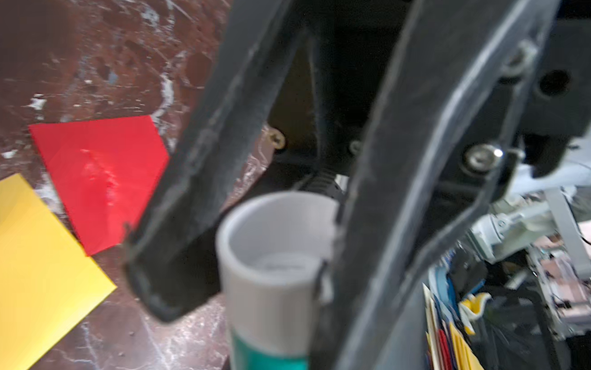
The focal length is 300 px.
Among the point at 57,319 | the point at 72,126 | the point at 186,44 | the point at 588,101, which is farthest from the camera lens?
the point at 186,44

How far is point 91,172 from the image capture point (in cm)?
26.2

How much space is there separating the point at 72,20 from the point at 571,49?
15.36 inches

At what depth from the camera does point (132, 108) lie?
31.7 centimetres

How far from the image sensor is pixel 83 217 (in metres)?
0.246

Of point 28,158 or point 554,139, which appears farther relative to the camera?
point 28,158

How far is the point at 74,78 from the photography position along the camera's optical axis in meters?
0.283

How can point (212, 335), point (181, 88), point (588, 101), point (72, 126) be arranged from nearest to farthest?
point (588, 101) < point (72, 126) < point (212, 335) < point (181, 88)

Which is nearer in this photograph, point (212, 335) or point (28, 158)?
point (28, 158)

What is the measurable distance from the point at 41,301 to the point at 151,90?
8.80 inches

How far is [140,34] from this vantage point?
0.359m

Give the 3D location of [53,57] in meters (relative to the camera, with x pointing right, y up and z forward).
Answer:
(-0.224, 0.110, 0.274)

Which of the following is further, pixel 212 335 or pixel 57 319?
pixel 212 335

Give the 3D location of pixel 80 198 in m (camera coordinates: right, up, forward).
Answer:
(-0.180, -0.010, 0.249)

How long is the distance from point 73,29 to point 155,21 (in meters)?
0.108

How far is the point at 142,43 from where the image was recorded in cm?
35.7

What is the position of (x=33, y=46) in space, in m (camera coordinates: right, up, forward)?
(-0.235, 0.116, 0.265)

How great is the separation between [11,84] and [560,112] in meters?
0.347

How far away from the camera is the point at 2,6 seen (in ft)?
0.845

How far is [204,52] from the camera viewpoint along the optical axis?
434mm

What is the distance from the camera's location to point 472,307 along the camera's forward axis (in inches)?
27.87

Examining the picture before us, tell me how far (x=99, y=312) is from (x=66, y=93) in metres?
0.185
